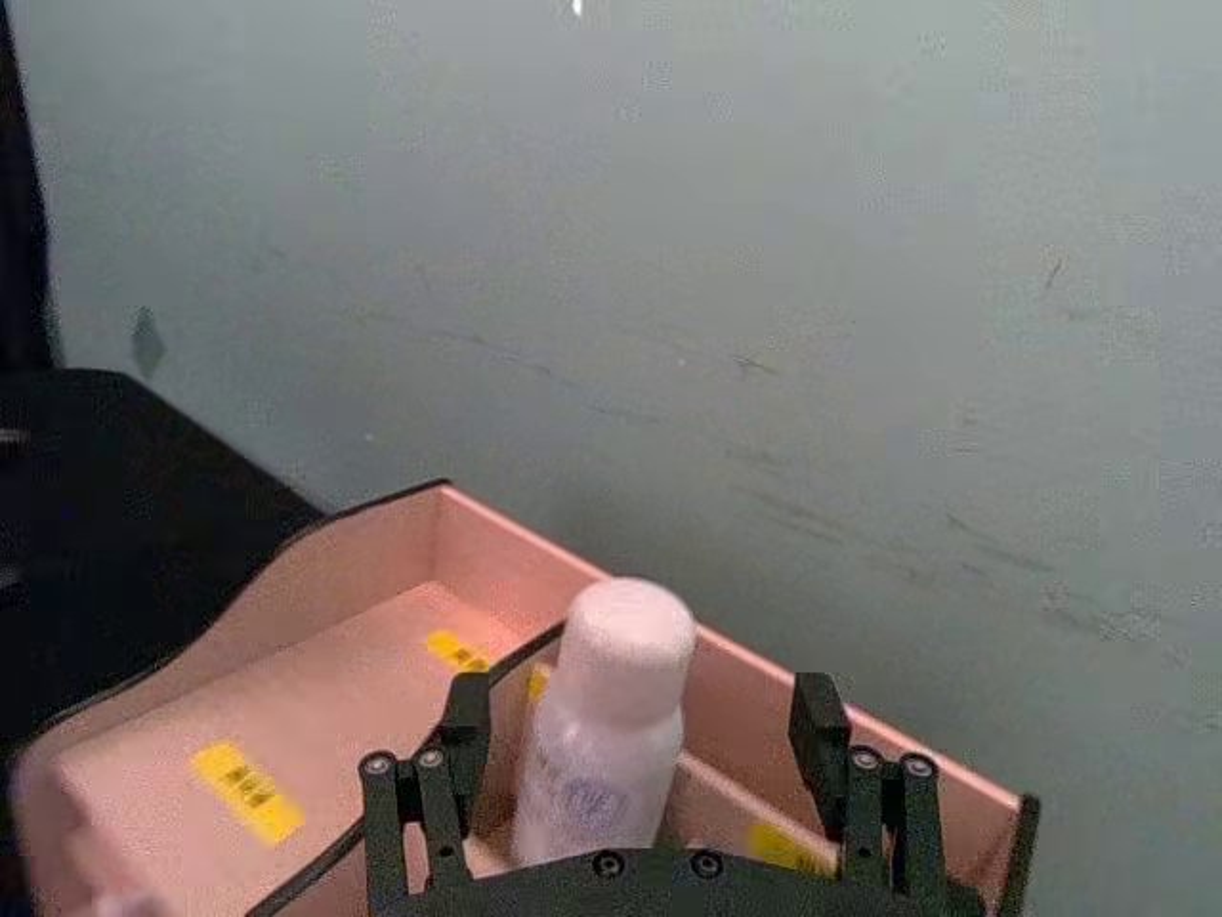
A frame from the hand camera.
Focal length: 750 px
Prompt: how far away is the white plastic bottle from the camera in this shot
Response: 20.1 centimetres.

